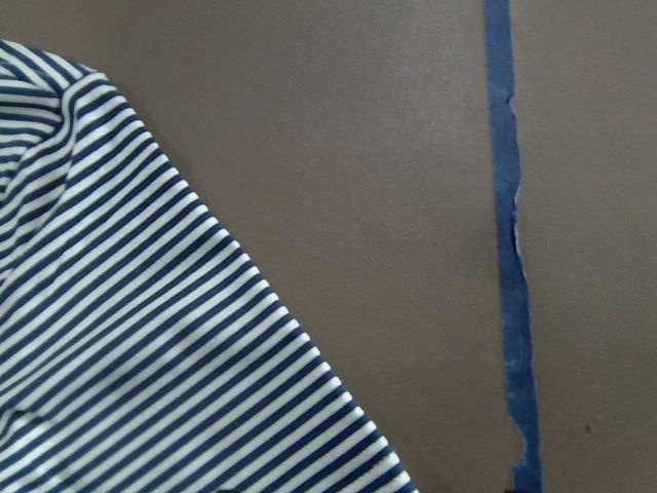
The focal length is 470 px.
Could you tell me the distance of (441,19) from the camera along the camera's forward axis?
18.8 centimetres

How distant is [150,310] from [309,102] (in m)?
0.10

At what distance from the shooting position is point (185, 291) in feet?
0.58

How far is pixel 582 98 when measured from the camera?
0.18 meters

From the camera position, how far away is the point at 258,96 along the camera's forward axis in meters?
0.19

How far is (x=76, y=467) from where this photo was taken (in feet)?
0.56

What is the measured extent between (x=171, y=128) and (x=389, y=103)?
87 millimetres

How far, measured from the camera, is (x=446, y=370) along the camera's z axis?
0.554ft

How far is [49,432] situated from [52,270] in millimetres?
59

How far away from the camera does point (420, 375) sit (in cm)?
16.9

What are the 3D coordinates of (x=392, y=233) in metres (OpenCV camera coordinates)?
(0.023, -0.004, 0.177)

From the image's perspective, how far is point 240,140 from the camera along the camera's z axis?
0.19 m

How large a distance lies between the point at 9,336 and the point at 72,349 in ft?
0.08

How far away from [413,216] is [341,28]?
0.268 feet

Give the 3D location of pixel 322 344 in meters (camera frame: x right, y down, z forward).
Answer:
(-0.003, 0.036, 0.174)

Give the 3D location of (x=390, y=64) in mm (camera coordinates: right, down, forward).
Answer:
(24, -71, 187)

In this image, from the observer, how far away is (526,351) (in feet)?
0.55
